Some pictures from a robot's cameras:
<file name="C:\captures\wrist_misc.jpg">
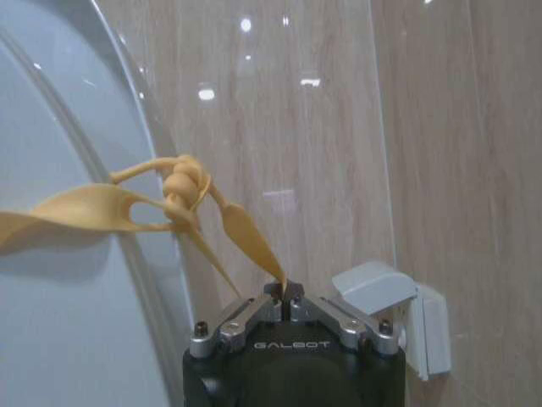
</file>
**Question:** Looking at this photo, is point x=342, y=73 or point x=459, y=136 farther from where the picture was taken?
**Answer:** point x=342, y=73

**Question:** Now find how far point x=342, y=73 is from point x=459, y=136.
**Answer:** approximately 10.5 inches

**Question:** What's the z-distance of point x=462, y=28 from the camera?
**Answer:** approximately 13.5 inches

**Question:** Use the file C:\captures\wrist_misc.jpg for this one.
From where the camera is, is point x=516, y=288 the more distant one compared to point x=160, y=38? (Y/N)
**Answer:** N

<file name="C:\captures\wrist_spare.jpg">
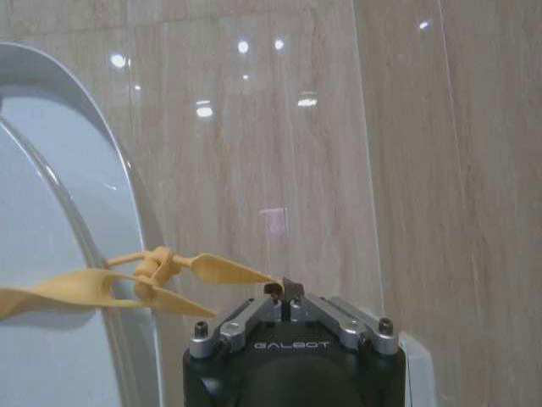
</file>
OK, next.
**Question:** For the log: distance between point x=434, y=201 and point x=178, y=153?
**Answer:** approximately 17.9 inches

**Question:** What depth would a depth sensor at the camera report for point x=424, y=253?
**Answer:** approximately 15.7 inches

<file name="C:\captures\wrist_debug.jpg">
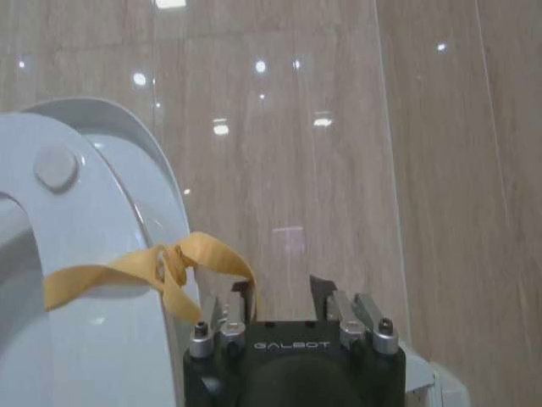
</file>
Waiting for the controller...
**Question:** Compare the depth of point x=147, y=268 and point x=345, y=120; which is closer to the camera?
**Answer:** point x=147, y=268

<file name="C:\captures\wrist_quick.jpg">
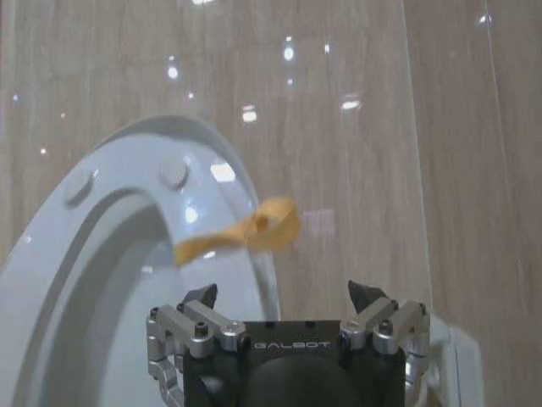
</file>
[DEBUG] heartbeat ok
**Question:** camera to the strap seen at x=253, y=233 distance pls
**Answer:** approximately 11.1 inches

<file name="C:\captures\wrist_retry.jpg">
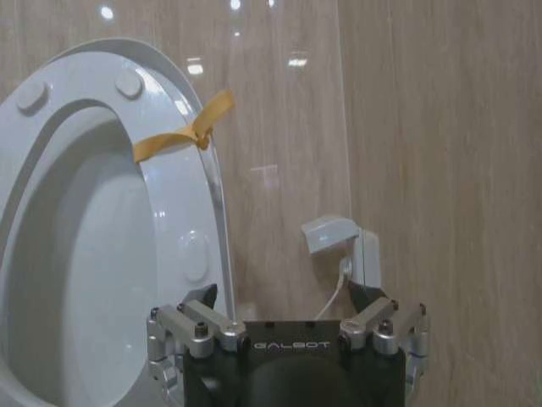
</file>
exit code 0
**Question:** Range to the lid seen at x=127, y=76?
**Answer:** approximately 14.8 inches

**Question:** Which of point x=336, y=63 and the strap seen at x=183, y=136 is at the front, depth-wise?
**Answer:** the strap seen at x=183, y=136

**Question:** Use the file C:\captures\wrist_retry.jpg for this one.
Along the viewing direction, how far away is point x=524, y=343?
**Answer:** approximately 10.8 inches

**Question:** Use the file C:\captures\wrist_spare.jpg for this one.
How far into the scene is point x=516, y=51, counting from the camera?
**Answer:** approximately 9.5 inches

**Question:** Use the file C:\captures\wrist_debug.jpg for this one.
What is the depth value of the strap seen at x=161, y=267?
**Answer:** approximately 7.5 inches

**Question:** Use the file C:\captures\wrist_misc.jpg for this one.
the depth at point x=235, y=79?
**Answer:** approximately 22.3 inches

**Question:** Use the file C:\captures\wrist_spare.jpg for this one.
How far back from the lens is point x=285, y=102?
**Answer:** approximately 22.3 inches

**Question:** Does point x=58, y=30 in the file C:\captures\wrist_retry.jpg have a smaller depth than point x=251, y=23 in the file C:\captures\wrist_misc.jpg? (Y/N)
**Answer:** N

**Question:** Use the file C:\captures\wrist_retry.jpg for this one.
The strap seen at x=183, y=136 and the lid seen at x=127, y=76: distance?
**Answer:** approximately 4.3 inches

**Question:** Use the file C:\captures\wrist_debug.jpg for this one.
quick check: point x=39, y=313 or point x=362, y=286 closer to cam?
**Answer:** point x=39, y=313

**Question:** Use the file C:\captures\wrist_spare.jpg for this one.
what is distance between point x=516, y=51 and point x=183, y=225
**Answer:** approximately 20.0 inches

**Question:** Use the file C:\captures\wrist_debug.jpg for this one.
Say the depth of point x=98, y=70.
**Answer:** approximately 22.7 inches

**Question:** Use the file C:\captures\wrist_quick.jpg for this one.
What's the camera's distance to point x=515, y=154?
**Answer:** approximately 13.6 inches

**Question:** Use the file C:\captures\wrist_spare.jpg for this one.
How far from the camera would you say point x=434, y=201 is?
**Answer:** approximately 14.5 inches

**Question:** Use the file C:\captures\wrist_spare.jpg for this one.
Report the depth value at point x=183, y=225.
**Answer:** approximately 21.1 inches

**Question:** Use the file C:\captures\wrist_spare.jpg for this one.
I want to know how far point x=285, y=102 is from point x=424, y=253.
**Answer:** approximately 13.2 inches

